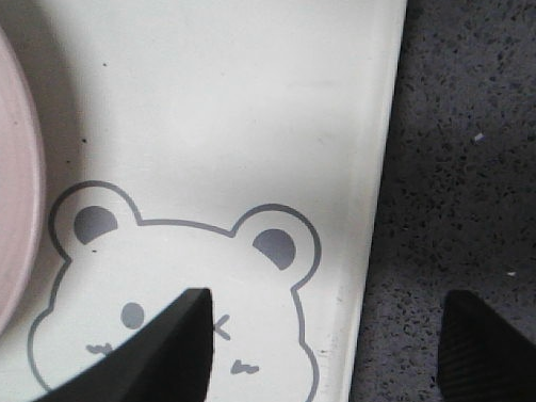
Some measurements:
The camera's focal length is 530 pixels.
Find the left/right offset of the tray at 214,93 relative to the tips of the gripper.
0.042 m left
If the hand keeps moving straight where it points, how far until the fingertips are level with the tray at 214,93?
0.092 m
Give the fingertip-relative position of the pink plate at 17,187, gripper frame.
0.116 m left, 0.004 m up and 0.084 m forward
How much up-down offset separates the tray at 214,93 from the TCP's approach line in the tool frame?
0.038 m up
